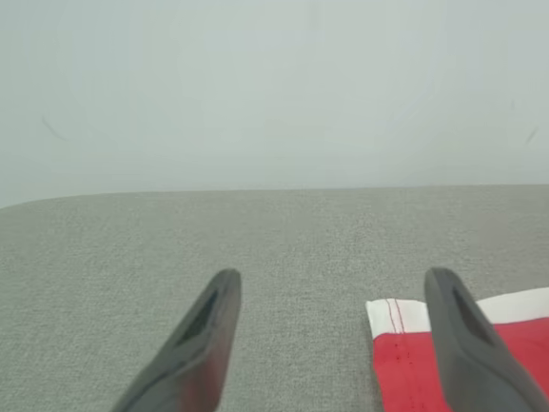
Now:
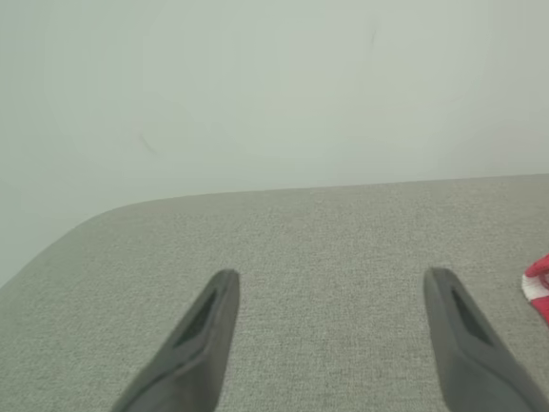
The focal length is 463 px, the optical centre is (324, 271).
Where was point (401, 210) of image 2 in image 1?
[339, 232]
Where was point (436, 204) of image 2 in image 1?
[378, 225]
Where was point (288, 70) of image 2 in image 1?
[219, 55]
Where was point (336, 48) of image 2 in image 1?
[274, 33]
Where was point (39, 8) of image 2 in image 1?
out of view
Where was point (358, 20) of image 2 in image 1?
[299, 4]
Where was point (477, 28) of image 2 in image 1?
[429, 23]
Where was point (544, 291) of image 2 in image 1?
hidden
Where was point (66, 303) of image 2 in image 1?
out of view
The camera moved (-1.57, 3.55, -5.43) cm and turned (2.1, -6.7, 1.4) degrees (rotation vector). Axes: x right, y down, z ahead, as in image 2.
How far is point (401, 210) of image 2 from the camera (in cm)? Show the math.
Same point in image 1: (339, 232)
Lens distortion: small
With the camera's turn undone = (339, 232) rotated by (-2.1, 6.7, -1.4) degrees = (393, 248)
Disparity in y = 248 - 210 = 38 px
Pixels from centre = 248 - 271 = -23 px
Depth = (focal length * move down - pixels from centre * move ahead) / disparity = (463 * 3.55 - (-23) * (-5.43)) / 38 = (1643.65 - 124.89) / 38 = 1518.76 / 38 = 40.0 cm
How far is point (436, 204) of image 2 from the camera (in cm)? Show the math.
Same point in image 1: (378, 225)
Lens distortion: small
With the camera's turn undone = (378, 225) rotated by (-2.1, 6.7, -1.4) degrees = (433, 239)
Disparity in y = 239 - 204 = 35 px
Pixels from centre = 239 - 271 = -32 px
Depth = (focal length * move down - pixels from centre * move ahead) / disparity = (463 * 3.55 - (-32) * (-5.43)) / 35 = (1643.65 - 173.76) / 35 = 1469.89 / 35 = 42.0 cm
